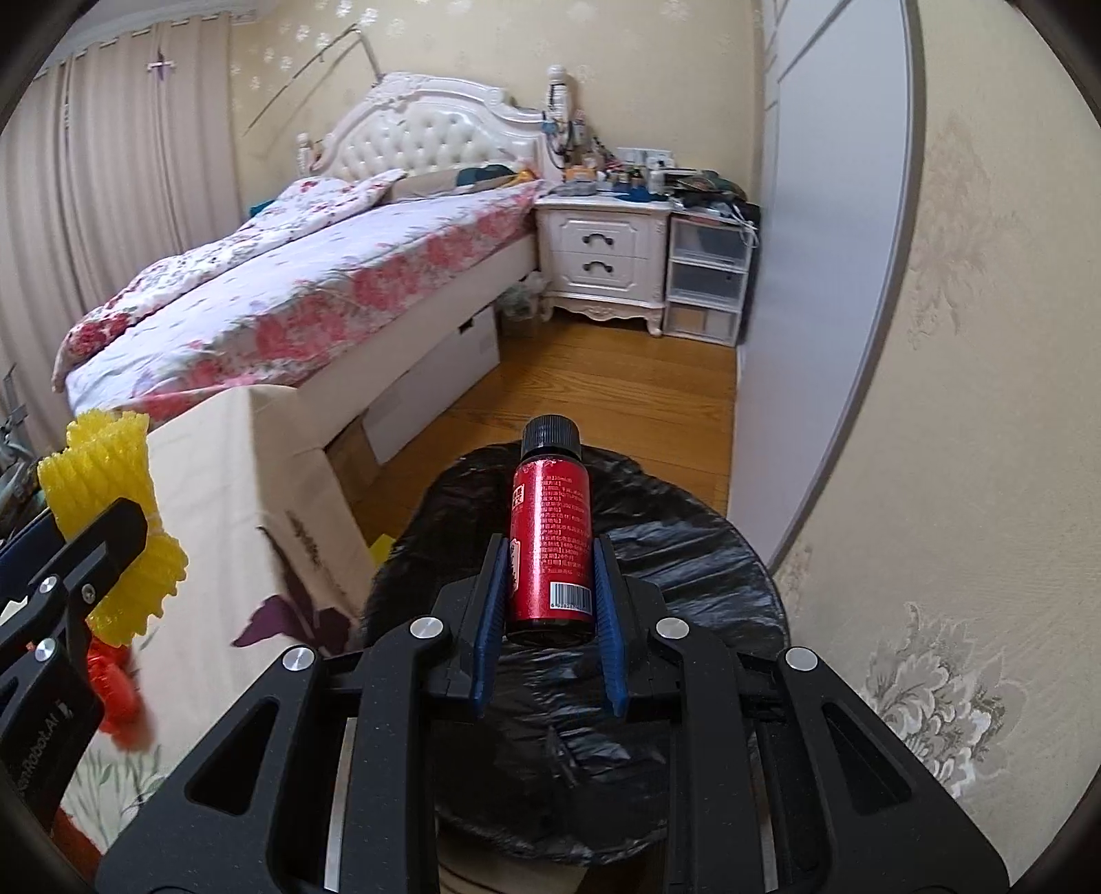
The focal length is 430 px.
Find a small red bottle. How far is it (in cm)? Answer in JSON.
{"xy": [551, 544], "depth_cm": 10.7}
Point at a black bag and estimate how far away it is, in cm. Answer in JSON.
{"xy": [689, 551], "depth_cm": 28.5}
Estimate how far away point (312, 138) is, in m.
1.952
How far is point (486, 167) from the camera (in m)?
1.587
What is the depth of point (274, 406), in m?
0.397
